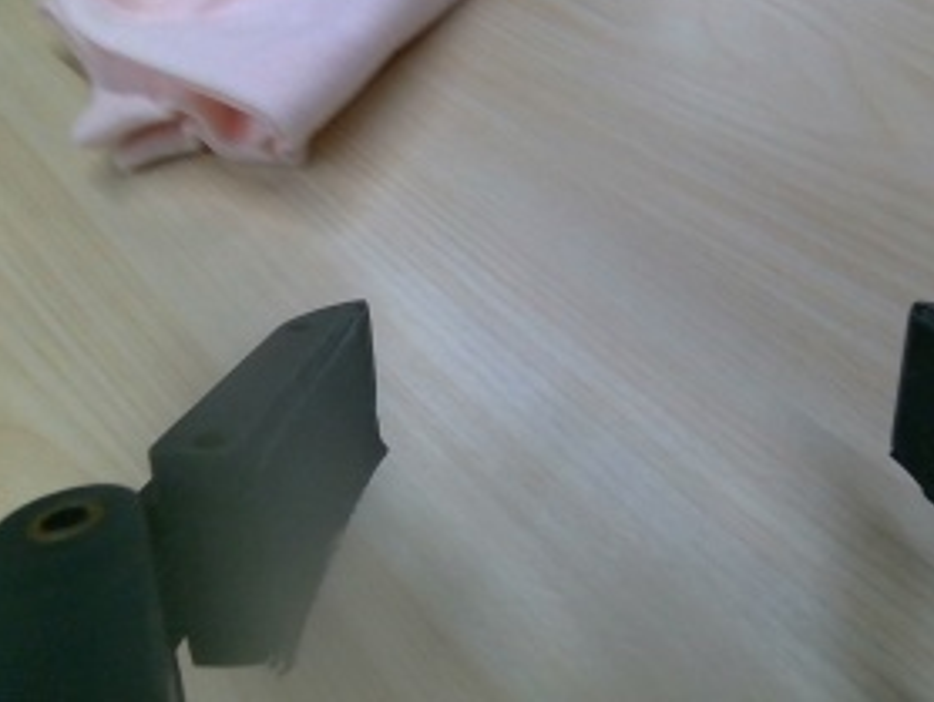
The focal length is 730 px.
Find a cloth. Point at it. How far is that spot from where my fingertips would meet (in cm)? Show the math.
Where the fingertips would meet: at (631, 340), depth ≈ 11.2 cm
Cloth: at (236, 5), depth ≈ 18.0 cm
Forward = object depth − fingertip depth = 18.0 − 11.2 = 6.8 cm
Right of the fingertips ≈ -9.2 cm
Down from the fingertips ≈ -7.9 cm
Distance = √(forward² + right² + down²) = √(6.8² + (-9.2)² + (-7.9)²) = 13.9 cm
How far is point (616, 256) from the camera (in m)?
0.145
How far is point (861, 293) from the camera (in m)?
0.136
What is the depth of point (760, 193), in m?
0.151
